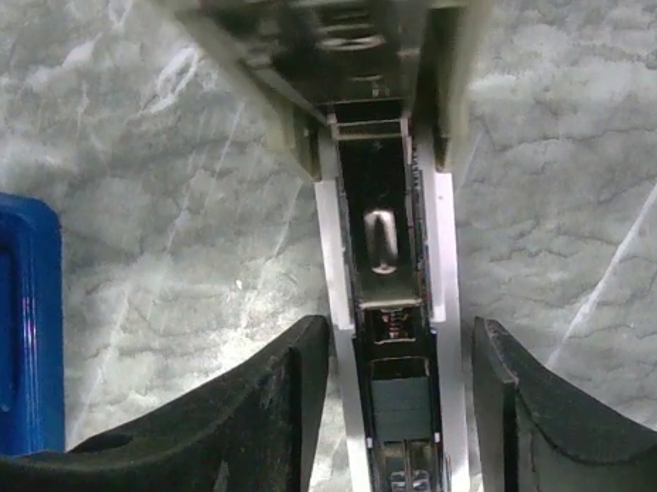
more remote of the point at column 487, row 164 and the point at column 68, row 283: The point at column 68, row 283.
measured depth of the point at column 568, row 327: 14.4 centimeters.
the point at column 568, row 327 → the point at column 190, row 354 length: 9.6 centimeters.
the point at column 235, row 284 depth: 15.6 centimeters.
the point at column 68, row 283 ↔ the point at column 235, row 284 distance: 4.2 centimeters.
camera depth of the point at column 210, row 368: 16.3 centimeters.
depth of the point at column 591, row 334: 14.4 centimeters.
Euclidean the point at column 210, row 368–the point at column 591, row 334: 9.7 centimeters.
